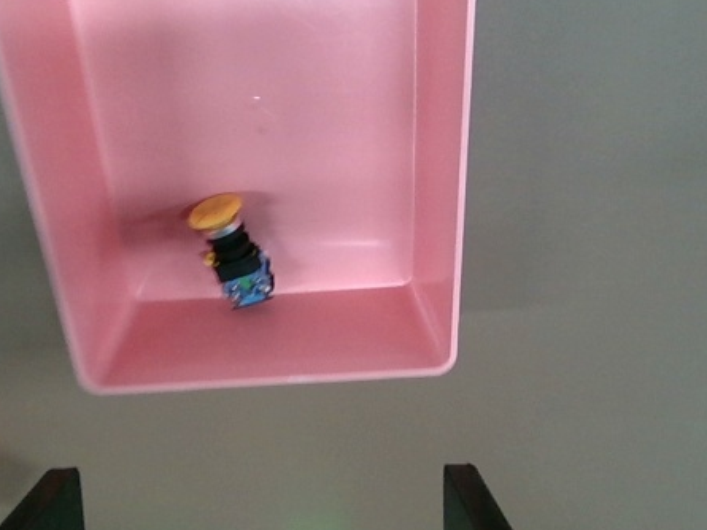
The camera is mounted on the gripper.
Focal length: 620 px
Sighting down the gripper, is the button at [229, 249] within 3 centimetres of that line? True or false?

false

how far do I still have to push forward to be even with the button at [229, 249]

about 27.7 centimetres

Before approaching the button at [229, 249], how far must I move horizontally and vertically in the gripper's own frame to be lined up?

left 3.9 centimetres, up 2.9 centimetres

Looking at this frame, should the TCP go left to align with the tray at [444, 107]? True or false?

false

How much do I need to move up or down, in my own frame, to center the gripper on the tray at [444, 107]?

up 12.1 centimetres

